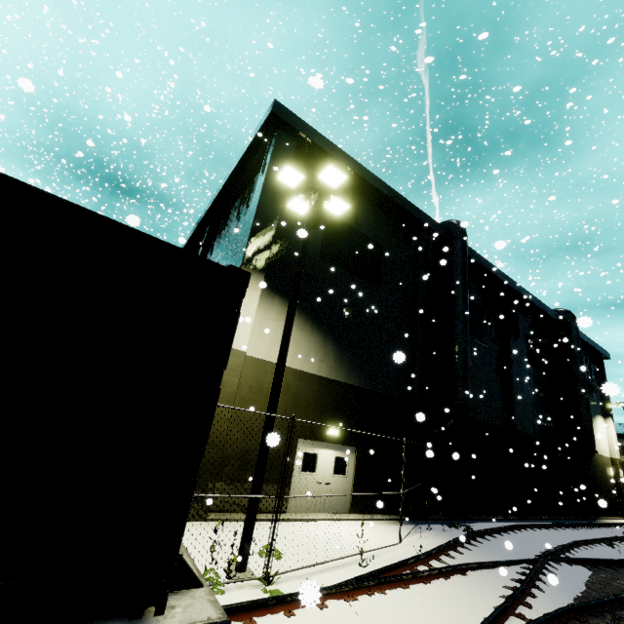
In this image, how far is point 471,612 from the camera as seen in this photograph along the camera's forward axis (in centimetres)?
598

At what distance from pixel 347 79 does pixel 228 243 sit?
46.2 feet

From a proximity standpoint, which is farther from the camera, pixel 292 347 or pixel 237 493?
pixel 292 347

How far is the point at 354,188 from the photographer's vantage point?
16469 millimetres

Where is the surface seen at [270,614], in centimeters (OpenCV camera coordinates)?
(-64, 467, 481)

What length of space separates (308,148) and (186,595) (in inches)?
617

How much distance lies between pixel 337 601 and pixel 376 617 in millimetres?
694

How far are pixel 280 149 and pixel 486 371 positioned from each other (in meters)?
18.3

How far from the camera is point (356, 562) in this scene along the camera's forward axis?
7785mm

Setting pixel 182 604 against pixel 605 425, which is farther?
pixel 605 425

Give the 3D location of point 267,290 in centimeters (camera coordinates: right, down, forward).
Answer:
(-176, -87, 1238)

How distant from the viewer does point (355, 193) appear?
16547 mm

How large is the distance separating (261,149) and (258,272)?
7.19 meters

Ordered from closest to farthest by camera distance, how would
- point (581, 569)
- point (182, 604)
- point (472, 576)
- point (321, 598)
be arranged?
point (182, 604) < point (321, 598) < point (472, 576) < point (581, 569)

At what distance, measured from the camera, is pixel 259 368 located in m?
11.5

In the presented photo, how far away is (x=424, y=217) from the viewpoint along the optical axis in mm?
18203

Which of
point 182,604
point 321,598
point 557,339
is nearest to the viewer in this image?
point 182,604

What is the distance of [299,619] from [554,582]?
5179 mm

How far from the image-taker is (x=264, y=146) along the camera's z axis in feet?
48.8

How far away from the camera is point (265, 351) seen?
38.7ft

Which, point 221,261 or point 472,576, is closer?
point 472,576

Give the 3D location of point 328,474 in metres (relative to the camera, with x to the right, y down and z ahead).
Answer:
(0.64, 6.41, 12.33)

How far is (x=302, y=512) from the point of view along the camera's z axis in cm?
1141
